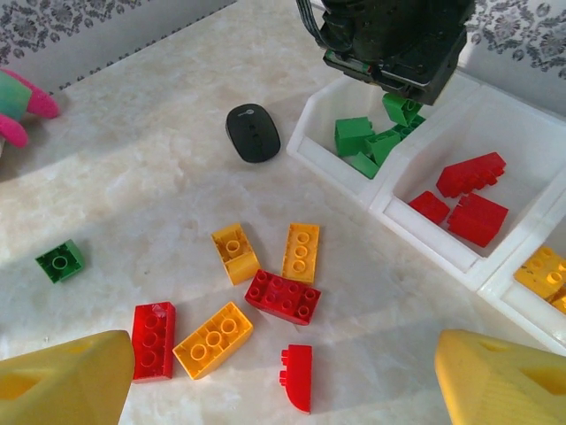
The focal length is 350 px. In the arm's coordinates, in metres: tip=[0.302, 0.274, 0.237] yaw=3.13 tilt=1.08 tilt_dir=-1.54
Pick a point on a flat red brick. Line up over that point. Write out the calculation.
Flat red brick: pixel (283, 297)
Going straight down, the gripper lands: below the image
Offset right in the image ≈ -0.016 m
Offset up in the image ≈ 0.101 m
Image right, in the arm's axes = (cos(yaw), sin(yaw)) = (cos(3.13), sin(3.13)) = (-1.000, 0.012)
Image up, in the arm's axes = (-sin(yaw), cos(yaw)) = (-0.012, -1.000)
Move = offset right × image right + offset up × image up = -0.016 × (-1.000, 0.012) + 0.101 × (-0.012, -1.000) = (0.015, -0.101) m
Target = tip + move = (0.302, 0.274) + (0.015, -0.101) = (0.317, 0.173) m
Length of the move = √(0.015² + (-0.101)²) = 0.102 m
Lined up already (within 0.02 m)? 0.102 ≥ 0.02, so no
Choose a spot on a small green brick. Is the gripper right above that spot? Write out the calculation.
Small green brick: pixel (61, 260)
Going straight down, the gripper lands: below the image
Offset right in the image ≈ -0.245 m
Offset up in the image ≈ 0.145 m
Image right, in the arm's axes = (cos(yaw), sin(yaw)) = (cos(3.13), sin(3.13)) = (-1.000, 0.012)
Image up, in the arm's axes = (-sin(yaw), cos(yaw)) = (-0.012, -1.000)
Move = offset right × image right + offset up × image up = -0.245 × (-1.000, 0.012) + 0.145 × (-0.012, -1.000) = (0.243, -0.148) m
Target = tip + move = (0.302, 0.274) + (0.243, -0.148) = (0.545, 0.126) m
Length of the move = √(0.243² + (-0.148)²) = 0.285 m
Lined up (within 0.02 m)? 0.285 ≥ 0.02, so no
